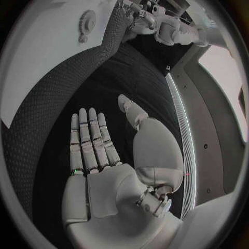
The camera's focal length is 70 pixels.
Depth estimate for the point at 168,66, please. 2094 millimeters
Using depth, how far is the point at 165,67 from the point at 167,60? 260 millimeters
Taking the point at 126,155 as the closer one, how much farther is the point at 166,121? 480 millimeters
